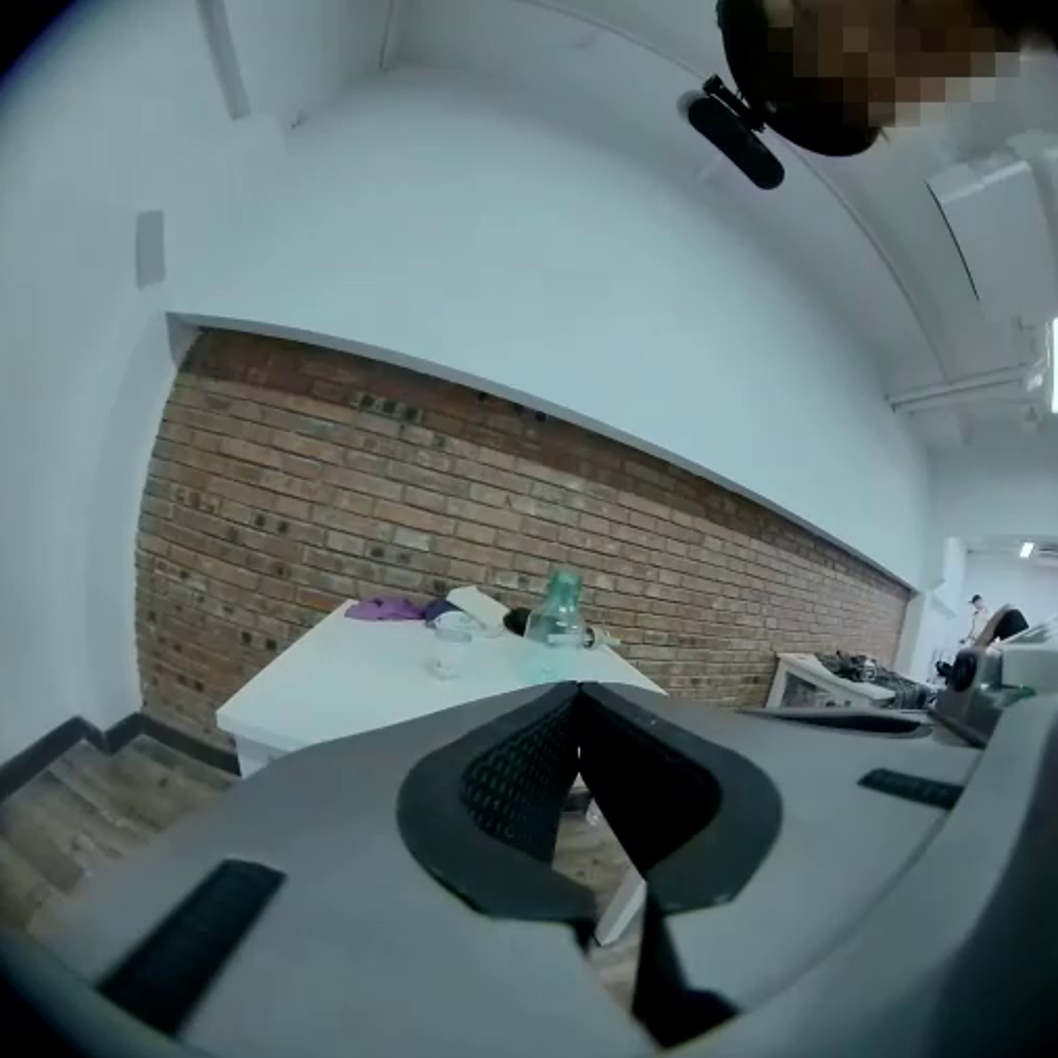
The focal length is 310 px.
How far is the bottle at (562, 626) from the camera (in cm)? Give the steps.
Real size: about 12.1 cm
Edge pixels: (526, 626), (585, 626)
Apparent size = 585 - 526 = 59 px
Depth = focal length * real size / apparent size = 310 * 12.1 / 59 = 63.6 cm
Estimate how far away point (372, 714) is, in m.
0.360
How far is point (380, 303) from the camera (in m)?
0.641
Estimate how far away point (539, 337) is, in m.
0.802
